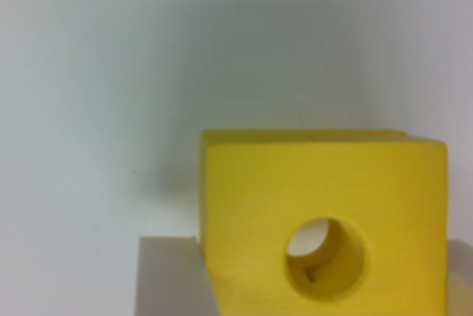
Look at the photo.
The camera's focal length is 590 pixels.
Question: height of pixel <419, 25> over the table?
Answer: Approx. 0.0cm.

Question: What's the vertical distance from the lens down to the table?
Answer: Approx. 17.0cm.

